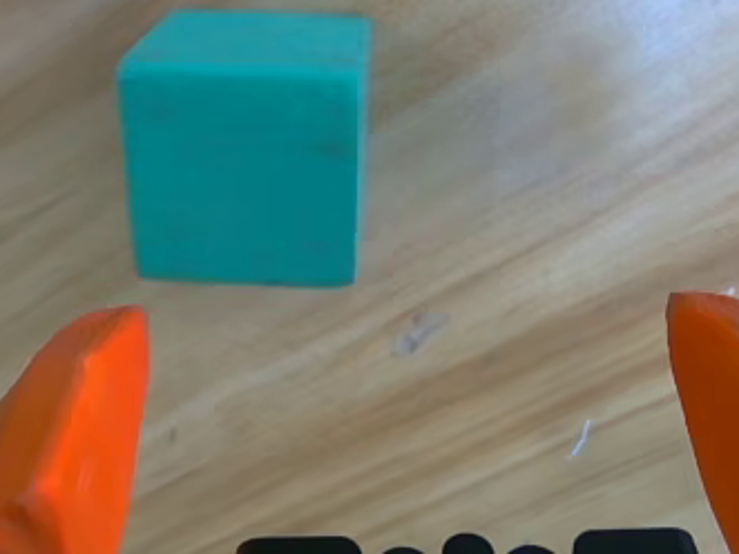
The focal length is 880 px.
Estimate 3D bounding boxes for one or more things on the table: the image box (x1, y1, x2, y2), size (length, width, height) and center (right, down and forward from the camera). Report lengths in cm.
green cube: [118, 11, 371, 286]; [4.1, 4.0, 4.1]; [-2.0, -2.7, 16.6] cm

